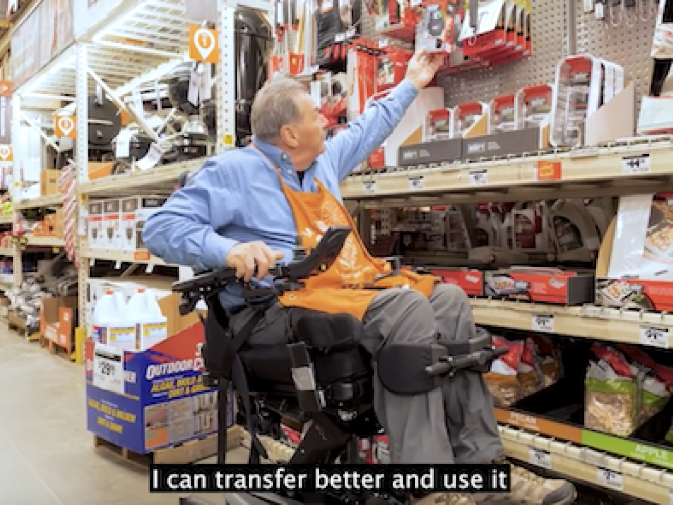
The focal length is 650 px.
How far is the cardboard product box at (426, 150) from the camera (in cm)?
199.9
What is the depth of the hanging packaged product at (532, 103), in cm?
196.6
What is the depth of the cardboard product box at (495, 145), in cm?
178.7
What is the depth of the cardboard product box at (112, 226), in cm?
415.2
